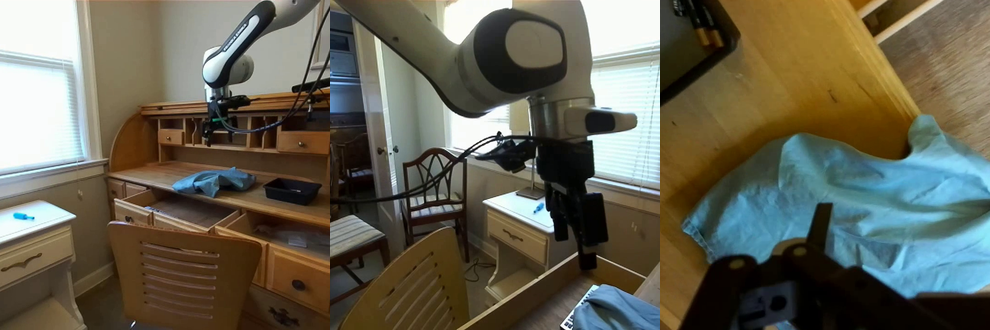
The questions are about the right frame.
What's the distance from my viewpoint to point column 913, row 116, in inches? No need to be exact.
The camera is 14 inches from point column 913, row 116.
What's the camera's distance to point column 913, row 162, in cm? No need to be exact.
I'd say 29 centimeters.
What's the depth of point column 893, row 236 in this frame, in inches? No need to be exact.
The camera is 13 inches from point column 893, row 236.
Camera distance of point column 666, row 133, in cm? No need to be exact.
43 centimeters or so.
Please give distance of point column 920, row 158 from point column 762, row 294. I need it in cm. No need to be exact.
It comes to 20 centimeters.
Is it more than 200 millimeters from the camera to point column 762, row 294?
No.
